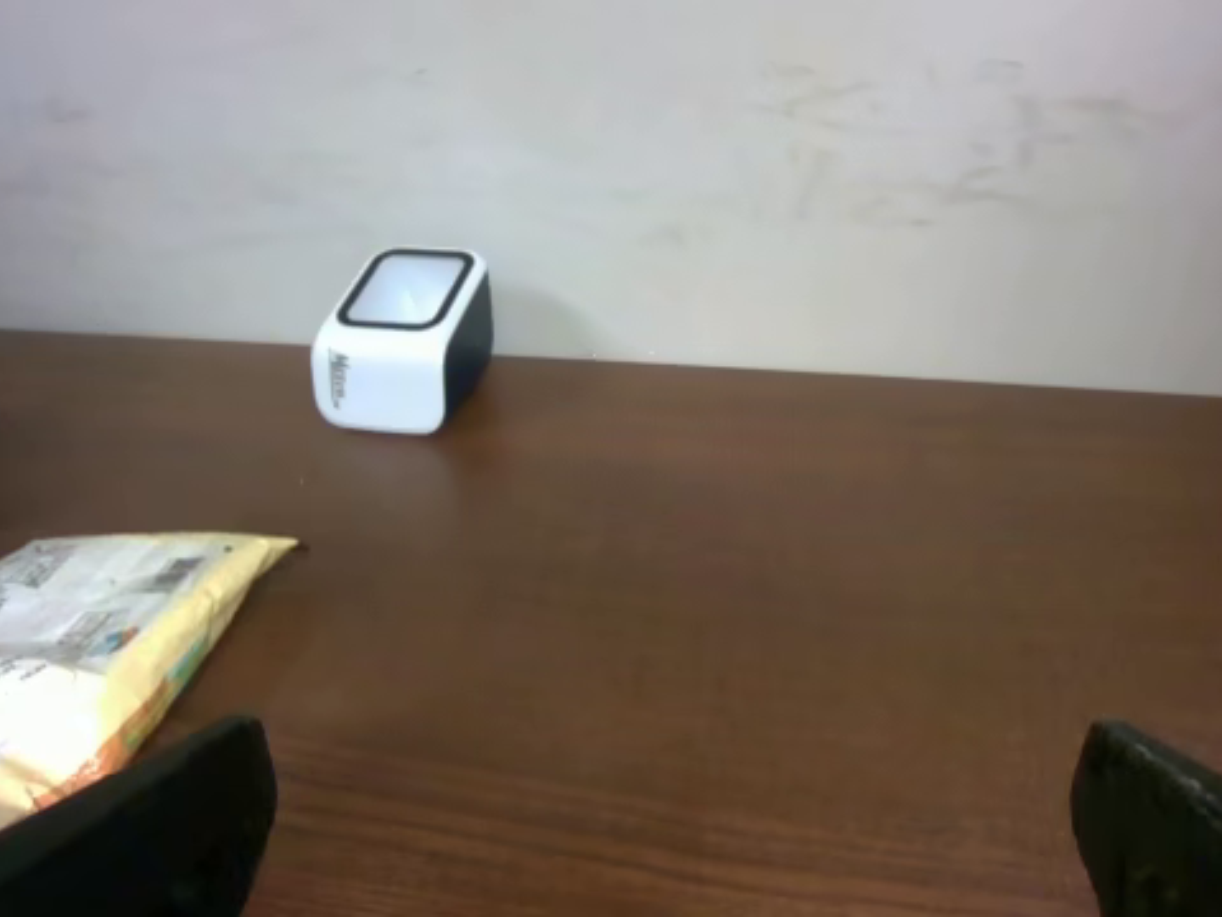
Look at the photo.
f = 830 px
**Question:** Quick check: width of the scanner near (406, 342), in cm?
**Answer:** 11.8 centimetres

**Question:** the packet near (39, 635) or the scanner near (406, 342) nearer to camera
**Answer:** the packet

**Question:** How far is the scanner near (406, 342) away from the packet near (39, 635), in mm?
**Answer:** 255 millimetres

